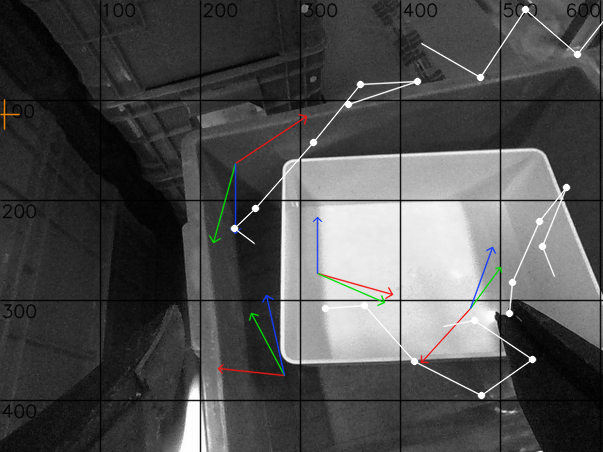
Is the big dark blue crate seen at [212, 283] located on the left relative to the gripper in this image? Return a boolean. True
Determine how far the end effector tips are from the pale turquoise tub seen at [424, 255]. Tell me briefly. Estimated at 17.2 in.
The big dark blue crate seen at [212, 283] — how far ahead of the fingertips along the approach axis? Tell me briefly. About 7.5 in, forward only.
